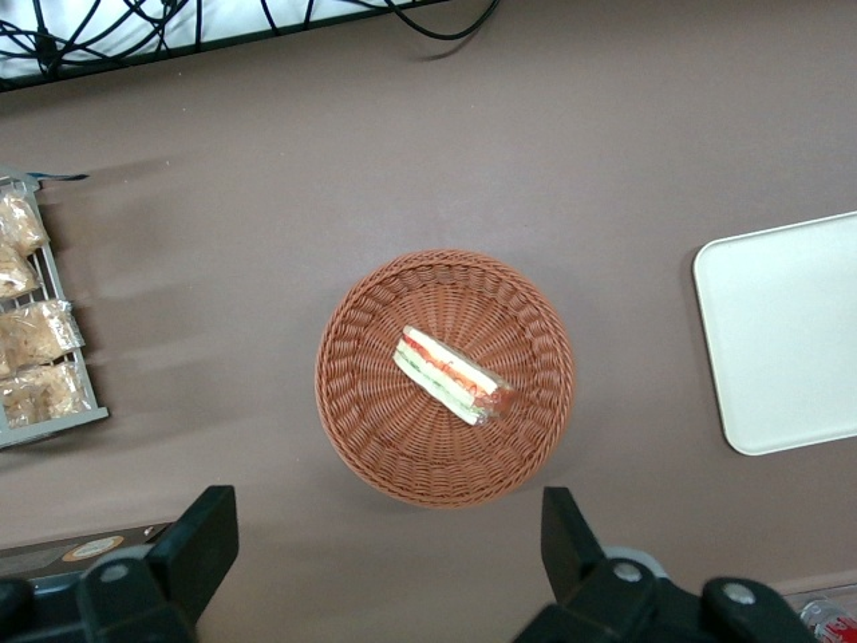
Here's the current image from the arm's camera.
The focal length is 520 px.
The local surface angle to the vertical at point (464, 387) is 51 degrees.
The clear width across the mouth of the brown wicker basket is 27.7 cm.
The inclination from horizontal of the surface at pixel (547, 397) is 55 degrees.
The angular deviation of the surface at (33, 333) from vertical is 75 degrees.
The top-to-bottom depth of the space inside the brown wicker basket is 4.6 cm.
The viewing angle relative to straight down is 2 degrees.
